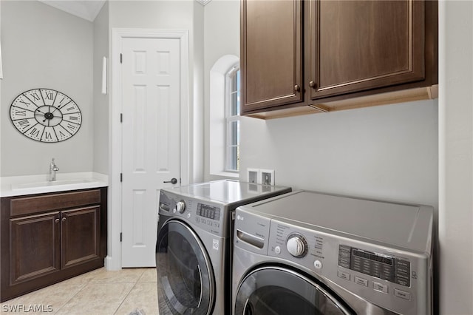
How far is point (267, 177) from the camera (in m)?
1.811
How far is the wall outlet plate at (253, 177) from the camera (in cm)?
191.1
